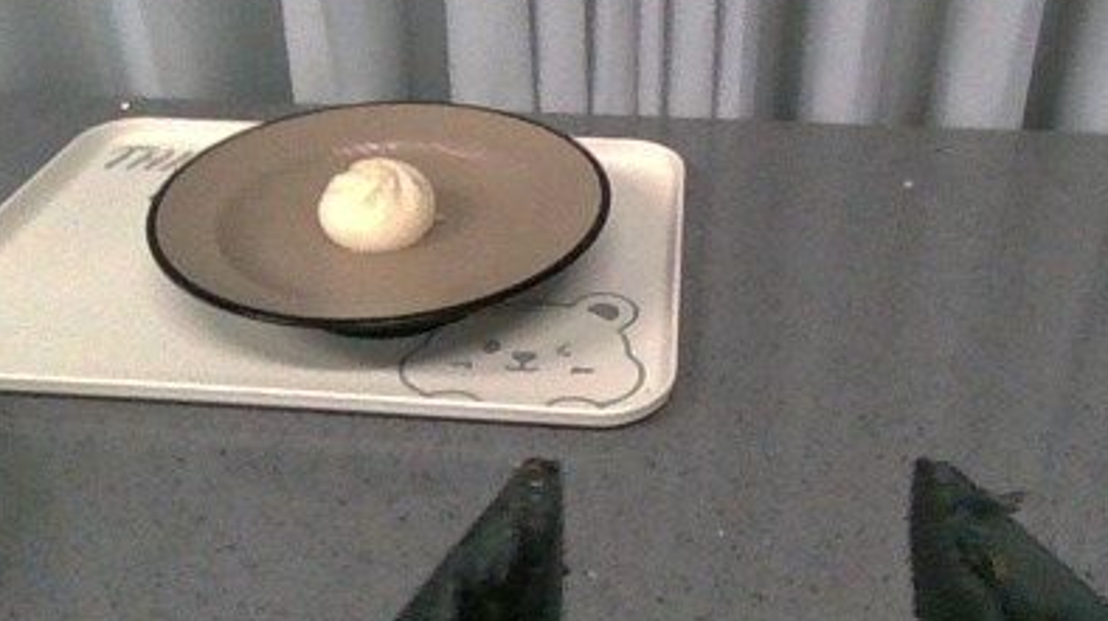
Prompt: Measure the straight-line distance from the plate @ 237,234 to the small round white steamed bun @ 375,206. I need it in millimeters.
Response: 71 mm

Prompt: Jaw opening for the small round white steamed bun, in millimeters?
Response: 56 mm

Prompt: From this vantage point, how far off is the plate, in millimeters?
Response: 552 mm

Prompt: Give me the depth of the tray. I need it in millimeters.
Response: 548 mm

